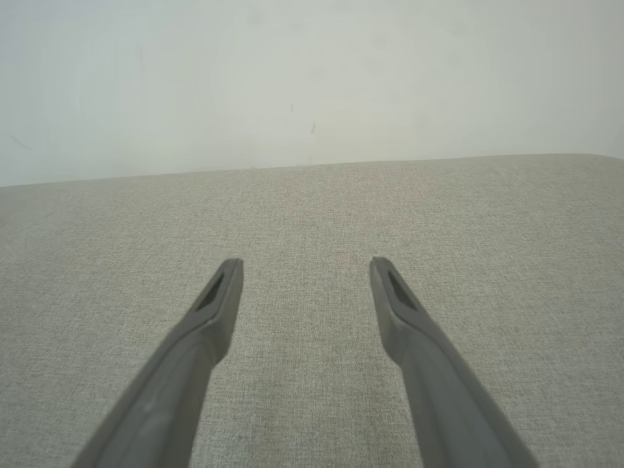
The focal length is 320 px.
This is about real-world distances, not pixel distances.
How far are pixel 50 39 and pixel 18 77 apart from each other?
0.100 meters

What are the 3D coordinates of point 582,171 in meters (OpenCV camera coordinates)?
(0.300, -0.070, 0.340)

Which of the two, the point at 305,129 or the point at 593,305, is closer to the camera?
the point at 593,305

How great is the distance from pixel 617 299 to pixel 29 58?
785 mm

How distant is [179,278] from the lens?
23.7 cm

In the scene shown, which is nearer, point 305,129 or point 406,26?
point 406,26

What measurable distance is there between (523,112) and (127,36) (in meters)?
0.615

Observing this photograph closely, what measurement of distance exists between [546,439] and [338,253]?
159mm

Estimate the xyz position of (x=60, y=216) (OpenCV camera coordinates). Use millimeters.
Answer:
(-268, -18, 334)

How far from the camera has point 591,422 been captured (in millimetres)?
147

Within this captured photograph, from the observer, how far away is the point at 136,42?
465mm

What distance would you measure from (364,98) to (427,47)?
0.358 ft

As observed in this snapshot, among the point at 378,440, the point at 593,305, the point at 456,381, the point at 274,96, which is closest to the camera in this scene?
the point at 456,381

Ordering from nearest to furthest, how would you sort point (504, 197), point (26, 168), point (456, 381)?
point (456, 381) < point (504, 197) < point (26, 168)

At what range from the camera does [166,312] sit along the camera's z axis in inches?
8.43

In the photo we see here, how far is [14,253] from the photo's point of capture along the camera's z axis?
0.927 feet

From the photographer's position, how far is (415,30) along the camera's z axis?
16.97 inches

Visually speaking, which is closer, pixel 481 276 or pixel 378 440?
pixel 378 440

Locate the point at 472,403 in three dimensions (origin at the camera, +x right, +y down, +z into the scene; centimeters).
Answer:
(3.0, 3.2, 5.8)

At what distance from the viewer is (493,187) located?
314 millimetres

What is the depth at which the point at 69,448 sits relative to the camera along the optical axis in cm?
15.7

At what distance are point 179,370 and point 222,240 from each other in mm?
210

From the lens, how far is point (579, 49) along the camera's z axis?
0.425 metres
